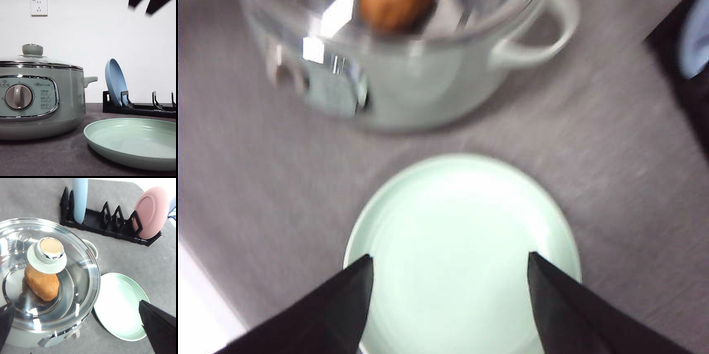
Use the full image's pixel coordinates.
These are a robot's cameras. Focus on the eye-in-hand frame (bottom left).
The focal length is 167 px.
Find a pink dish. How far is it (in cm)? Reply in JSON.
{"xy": [152, 212], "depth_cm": 60.6}
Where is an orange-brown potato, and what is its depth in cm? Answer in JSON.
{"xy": [43, 285], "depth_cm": 34.8}
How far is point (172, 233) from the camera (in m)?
0.897
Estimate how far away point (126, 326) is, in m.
0.481
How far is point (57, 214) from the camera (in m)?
0.636
